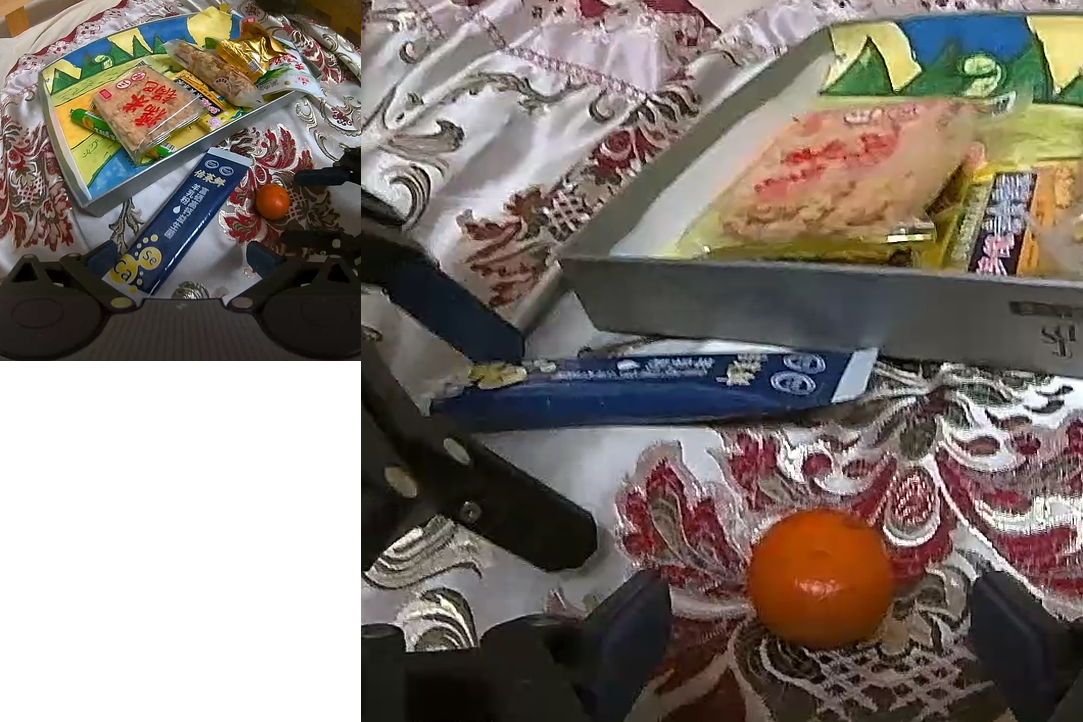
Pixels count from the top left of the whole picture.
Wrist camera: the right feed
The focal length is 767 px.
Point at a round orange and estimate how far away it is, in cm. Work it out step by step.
Location: (820, 576)
Endpoints: (749, 561), (894, 596)
Size in the image = sqrt((894 - 749)^2 + (596 - 561)^2) = 149 px
Actual size: about 3.5 cm
Depth = focal length * actual size / size in the image = 767 * 3.5 / 149 = 18.0 cm
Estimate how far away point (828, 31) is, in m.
0.417
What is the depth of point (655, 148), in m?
0.379
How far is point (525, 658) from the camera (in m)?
0.083
